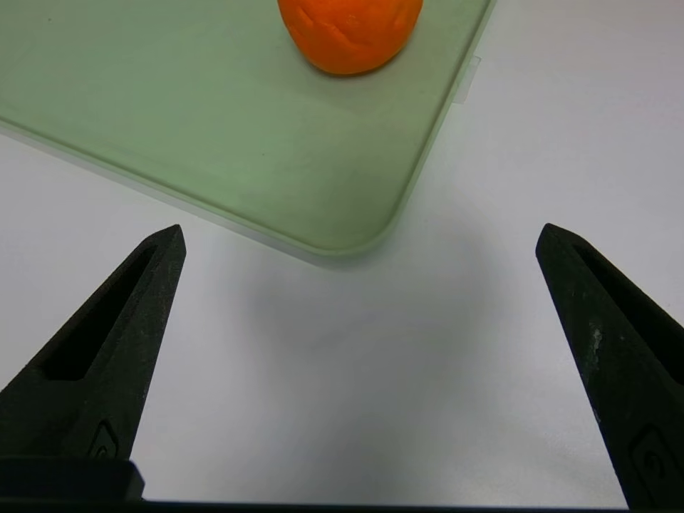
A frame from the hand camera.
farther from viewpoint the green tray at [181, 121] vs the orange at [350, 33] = green tray
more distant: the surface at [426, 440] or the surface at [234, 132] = surface at [234, 132]
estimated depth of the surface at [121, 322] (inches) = 3.4
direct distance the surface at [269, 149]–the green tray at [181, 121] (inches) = 2.4
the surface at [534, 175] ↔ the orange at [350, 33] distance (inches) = 4.5
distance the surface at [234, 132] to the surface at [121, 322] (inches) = 8.0
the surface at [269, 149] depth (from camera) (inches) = 10.3
